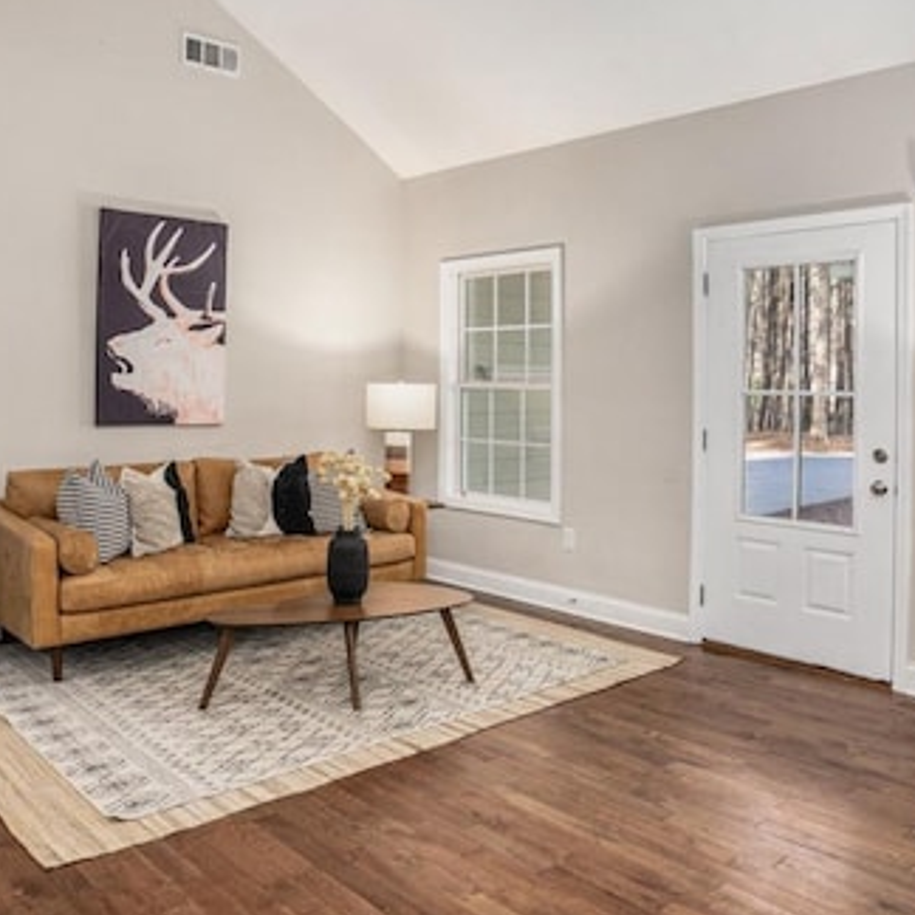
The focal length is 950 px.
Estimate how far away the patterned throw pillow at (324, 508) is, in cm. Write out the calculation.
Edges: (322, 476), (328, 534)
Actual size ≈ 31.6 cm
Size in pixels = √((328 − 322)² + (534 − 476)²) = 58 px
Depth = focal length × actual size / size in pixels = 950 × 31.6 / 58 = 517.6 cm
